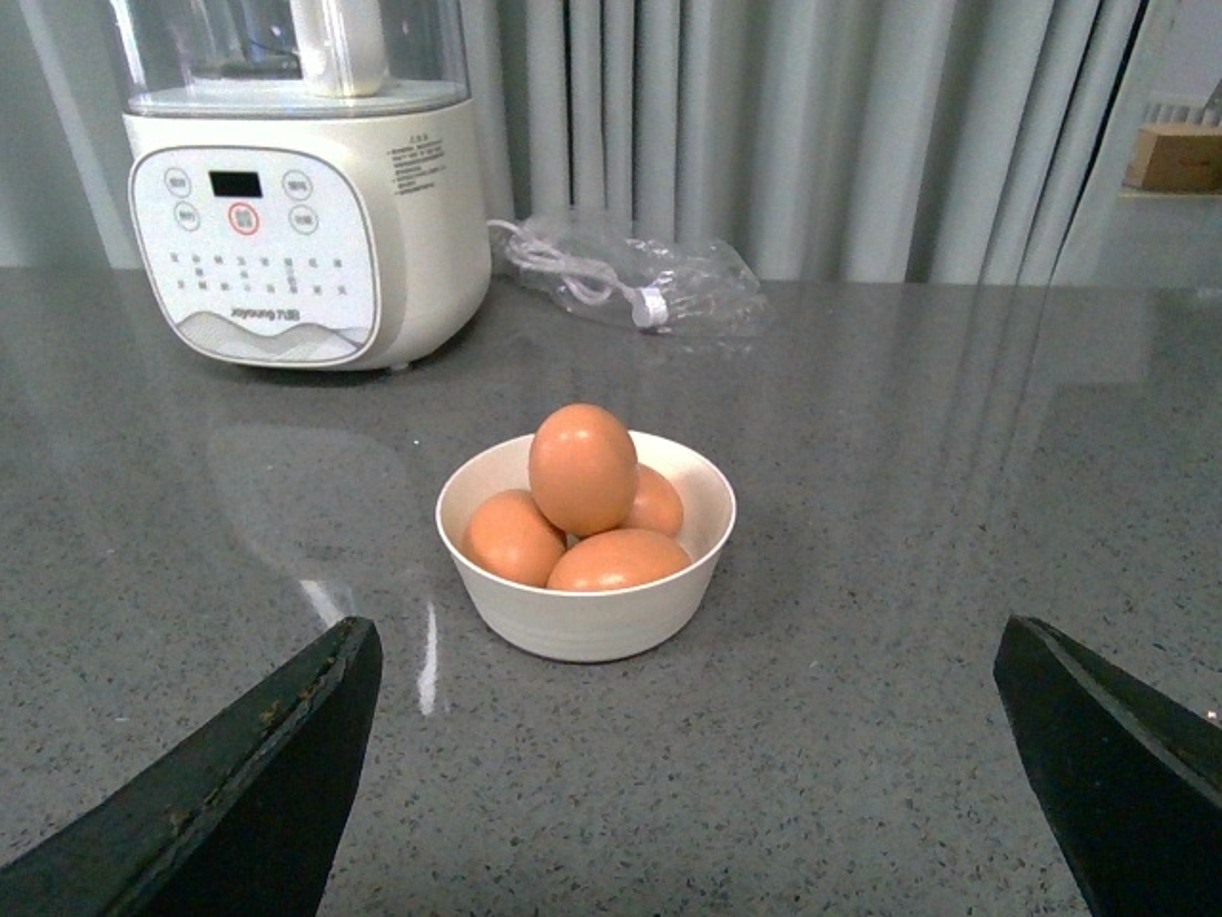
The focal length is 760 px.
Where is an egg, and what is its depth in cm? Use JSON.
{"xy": [583, 453], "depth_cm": 28.1}
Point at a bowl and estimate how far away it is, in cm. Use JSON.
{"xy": [545, 621], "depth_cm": 27.1}
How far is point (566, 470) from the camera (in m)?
0.281
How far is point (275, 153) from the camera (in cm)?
41.7
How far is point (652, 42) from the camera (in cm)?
61.7
